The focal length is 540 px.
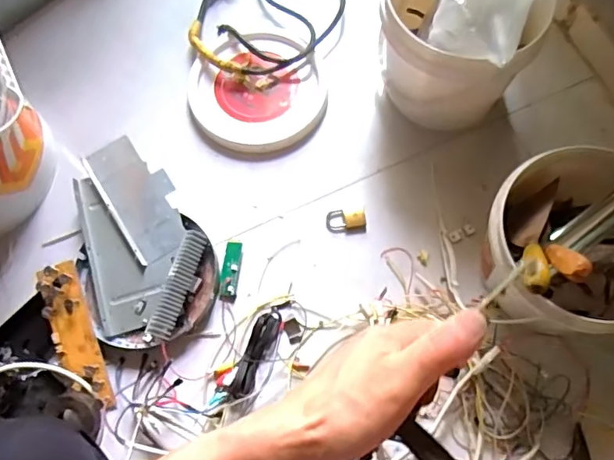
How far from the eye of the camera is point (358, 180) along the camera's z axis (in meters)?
0.83

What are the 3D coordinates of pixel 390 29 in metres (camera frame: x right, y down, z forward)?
(0.110, -0.264, 0.693)

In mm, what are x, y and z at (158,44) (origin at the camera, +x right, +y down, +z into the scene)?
(-251, -315, 928)

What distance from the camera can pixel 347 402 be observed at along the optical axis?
29.1 centimetres

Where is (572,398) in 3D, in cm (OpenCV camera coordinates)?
(35.6, 22.6, 69.9)

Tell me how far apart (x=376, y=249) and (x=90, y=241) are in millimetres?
415

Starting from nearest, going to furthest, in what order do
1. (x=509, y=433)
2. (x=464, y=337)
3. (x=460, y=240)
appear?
(x=464, y=337)
(x=509, y=433)
(x=460, y=240)

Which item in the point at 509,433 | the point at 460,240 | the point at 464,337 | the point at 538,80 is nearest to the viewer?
the point at 464,337

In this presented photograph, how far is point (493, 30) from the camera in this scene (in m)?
0.62

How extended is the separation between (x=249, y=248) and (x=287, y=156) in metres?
0.16

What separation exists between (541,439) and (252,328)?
16.26 inches

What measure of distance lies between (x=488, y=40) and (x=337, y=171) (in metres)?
0.30

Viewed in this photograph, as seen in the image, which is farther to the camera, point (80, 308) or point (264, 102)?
point (264, 102)

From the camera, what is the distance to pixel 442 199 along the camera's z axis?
31.83 inches

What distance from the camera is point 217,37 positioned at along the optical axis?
921 mm

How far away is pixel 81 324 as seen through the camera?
0.75 meters

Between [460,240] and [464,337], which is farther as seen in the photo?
[460,240]

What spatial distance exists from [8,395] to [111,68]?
0.52m

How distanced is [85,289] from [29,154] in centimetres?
21.3

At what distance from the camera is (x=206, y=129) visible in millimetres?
866

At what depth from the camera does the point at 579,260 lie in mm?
555

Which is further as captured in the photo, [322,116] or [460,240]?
[322,116]

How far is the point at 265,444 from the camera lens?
0.942 feet
